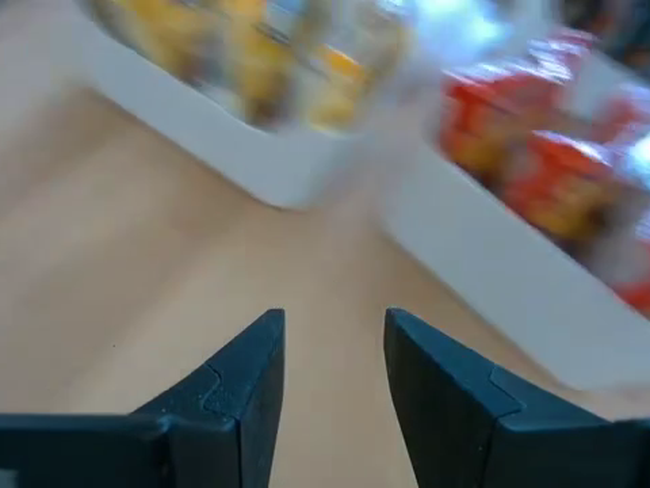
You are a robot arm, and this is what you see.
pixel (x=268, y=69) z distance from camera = 21.8 centimetres
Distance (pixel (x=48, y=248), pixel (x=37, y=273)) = 1.5 centimetres
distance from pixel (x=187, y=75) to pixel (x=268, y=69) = 5.1 centimetres
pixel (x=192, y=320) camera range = 22.6 centimetres
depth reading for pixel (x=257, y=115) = 22.6 centimetres
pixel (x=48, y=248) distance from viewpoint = 21.7 centimetres
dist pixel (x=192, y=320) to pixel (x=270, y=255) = 6.2 centimetres
